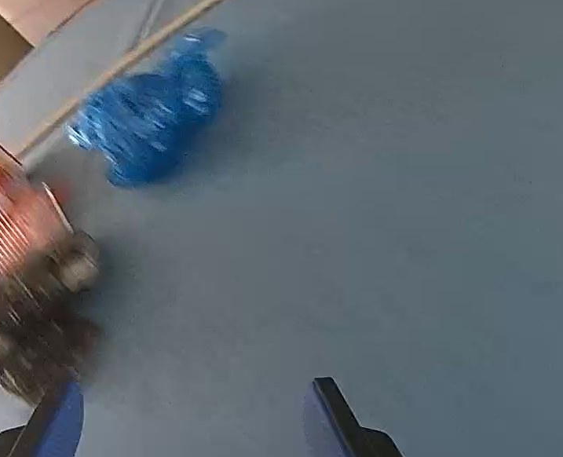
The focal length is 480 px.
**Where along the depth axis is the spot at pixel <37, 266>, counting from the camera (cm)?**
24.9

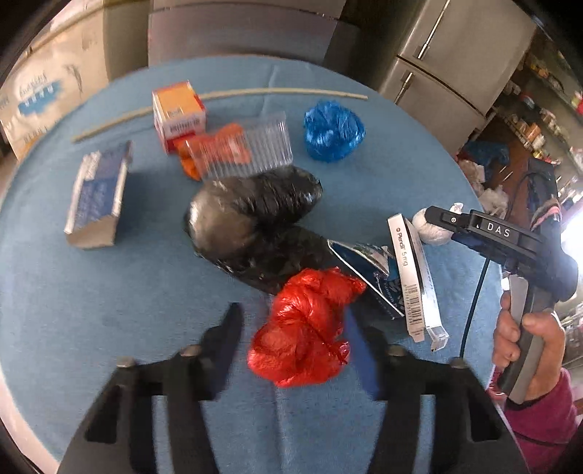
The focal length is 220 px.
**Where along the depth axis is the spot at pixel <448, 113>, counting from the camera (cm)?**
58.0

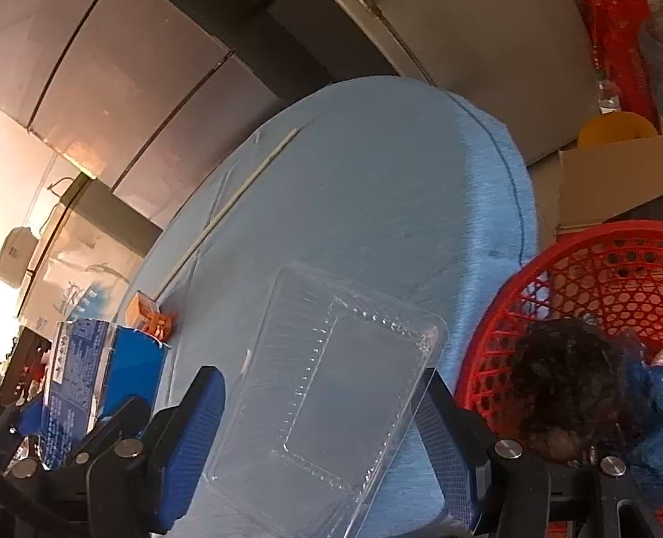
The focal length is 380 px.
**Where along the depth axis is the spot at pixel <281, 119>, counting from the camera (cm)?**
69.9

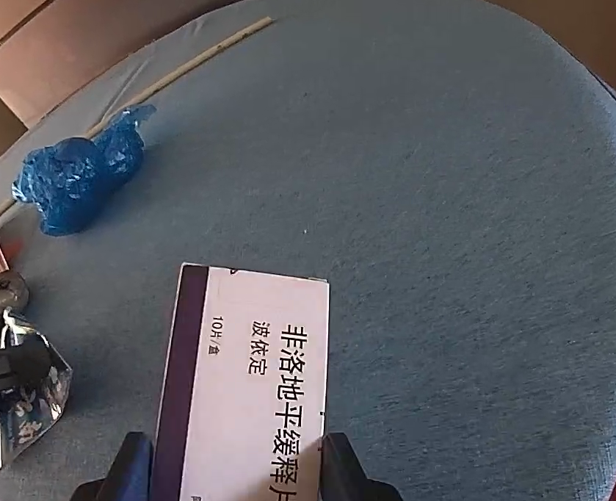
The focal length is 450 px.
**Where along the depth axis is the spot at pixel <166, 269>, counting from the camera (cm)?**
23.1

